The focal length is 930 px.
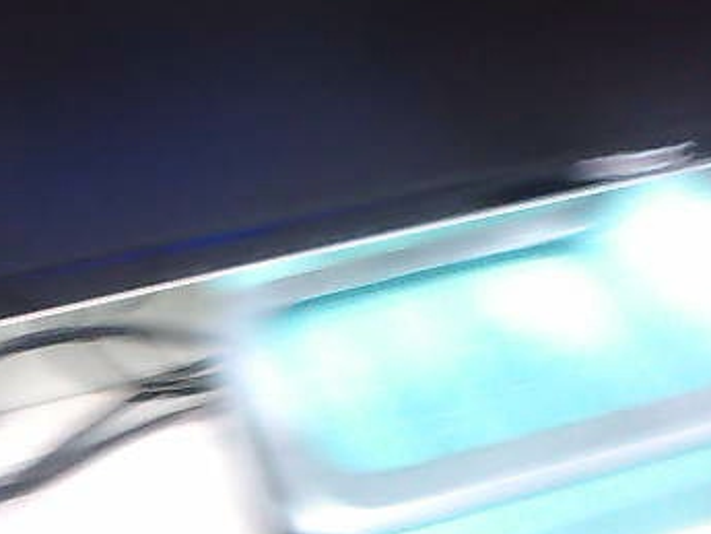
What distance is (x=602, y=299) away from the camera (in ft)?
1.347

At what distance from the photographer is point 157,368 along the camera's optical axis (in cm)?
50.2

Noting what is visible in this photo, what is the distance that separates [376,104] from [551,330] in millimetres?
153

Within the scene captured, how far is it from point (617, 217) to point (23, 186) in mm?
301

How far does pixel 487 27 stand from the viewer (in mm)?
284

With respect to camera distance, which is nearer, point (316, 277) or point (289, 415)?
point (289, 415)

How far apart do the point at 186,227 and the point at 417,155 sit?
77 mm

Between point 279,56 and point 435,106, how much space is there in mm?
55

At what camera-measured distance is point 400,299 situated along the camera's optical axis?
1.362ft

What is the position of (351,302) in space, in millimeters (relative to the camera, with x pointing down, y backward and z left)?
(15, -414, 2)

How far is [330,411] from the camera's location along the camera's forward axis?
1.169 feet

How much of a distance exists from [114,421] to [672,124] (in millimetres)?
318

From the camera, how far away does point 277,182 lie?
286 millimetres

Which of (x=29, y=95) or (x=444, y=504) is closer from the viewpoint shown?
(x=29, y=95)

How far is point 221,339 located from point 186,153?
0.463 ft

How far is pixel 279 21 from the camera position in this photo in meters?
0.258

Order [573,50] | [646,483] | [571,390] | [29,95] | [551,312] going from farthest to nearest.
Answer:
[551,312]
[571,390]
[646,483]
[573,50]
[29,95]

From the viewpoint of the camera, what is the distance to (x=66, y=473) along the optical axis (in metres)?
0.471

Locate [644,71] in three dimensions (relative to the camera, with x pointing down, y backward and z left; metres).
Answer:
(-0.065, -0.314, -0.094)

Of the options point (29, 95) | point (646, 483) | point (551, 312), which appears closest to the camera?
point (29, 95)

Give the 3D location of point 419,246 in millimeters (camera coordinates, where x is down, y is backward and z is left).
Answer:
(-10, -445, -30)

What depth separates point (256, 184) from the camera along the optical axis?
284 millimetres

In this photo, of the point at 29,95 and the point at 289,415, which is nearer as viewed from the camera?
the point at 29,95
